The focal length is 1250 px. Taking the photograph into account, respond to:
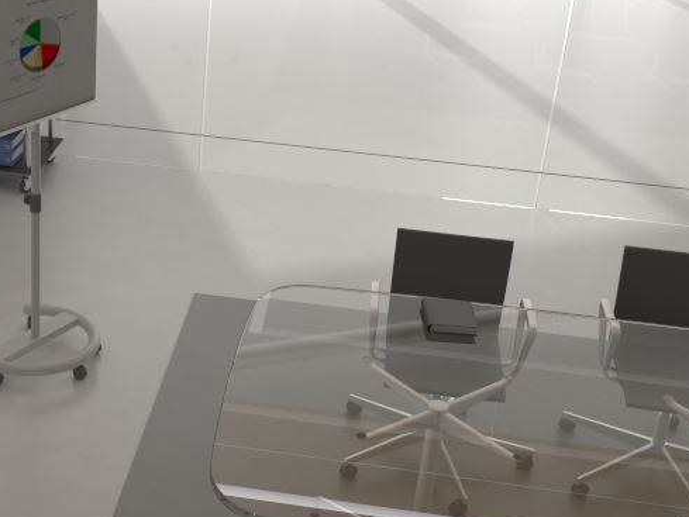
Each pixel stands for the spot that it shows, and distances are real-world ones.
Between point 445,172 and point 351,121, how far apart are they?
1.96 feet

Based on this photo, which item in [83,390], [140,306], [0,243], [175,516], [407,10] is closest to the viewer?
[175,516]

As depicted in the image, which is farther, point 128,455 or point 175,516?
point 128,455

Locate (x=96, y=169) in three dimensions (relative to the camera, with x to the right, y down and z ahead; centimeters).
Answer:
(-139, -50, 694)

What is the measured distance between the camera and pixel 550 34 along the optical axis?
21.8 ft

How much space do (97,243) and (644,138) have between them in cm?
296

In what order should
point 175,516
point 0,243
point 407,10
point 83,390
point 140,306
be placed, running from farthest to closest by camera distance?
1. point 407,10
2. point 0,243
3. point 140,306
4. point 83,390
5. point 175,516

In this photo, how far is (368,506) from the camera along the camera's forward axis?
319 centimetres

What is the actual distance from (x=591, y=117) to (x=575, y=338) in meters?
2.93

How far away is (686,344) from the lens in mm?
4196

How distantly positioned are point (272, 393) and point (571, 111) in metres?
3.69

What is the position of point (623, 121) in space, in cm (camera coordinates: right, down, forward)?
(147, -73, 683)

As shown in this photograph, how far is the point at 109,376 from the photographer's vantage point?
16.3 feet

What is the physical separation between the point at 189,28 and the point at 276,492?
4044mm

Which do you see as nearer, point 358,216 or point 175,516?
point 175,516

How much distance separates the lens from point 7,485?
167 inches

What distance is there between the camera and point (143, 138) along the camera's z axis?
7.01 metres

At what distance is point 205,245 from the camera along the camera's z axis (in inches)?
243

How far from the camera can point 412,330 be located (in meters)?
4.07

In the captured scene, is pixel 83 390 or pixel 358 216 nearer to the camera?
pixel 83 390

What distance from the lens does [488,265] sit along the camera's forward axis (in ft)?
15.2

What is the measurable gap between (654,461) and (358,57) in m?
3.69

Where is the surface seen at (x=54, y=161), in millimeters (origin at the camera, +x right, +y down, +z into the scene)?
(-1649, -554, 6986)
